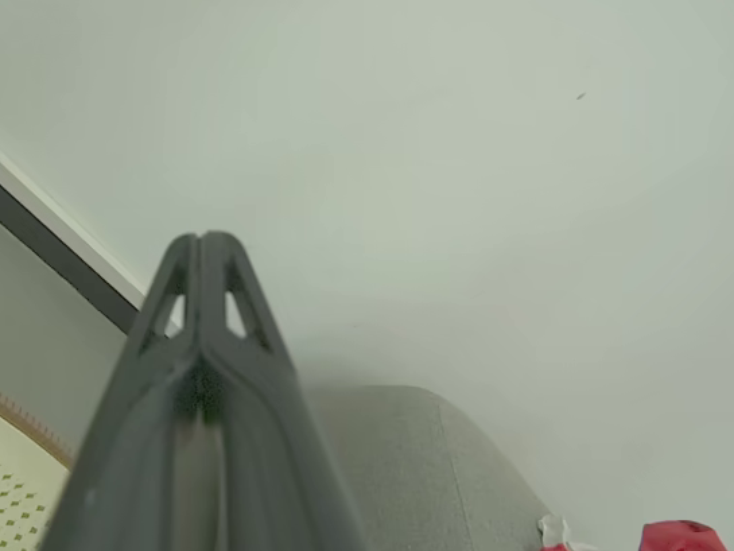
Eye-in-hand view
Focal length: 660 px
1. What's the camera's distance to point (393, 57)?
around 61.2 centimetres
2. Check which of point (369, 65) and point (617, 505) is farther from the camera.
point (617, 505)
3. Camera-to-seat at (447, 532) range?
around 64.0 centimetres
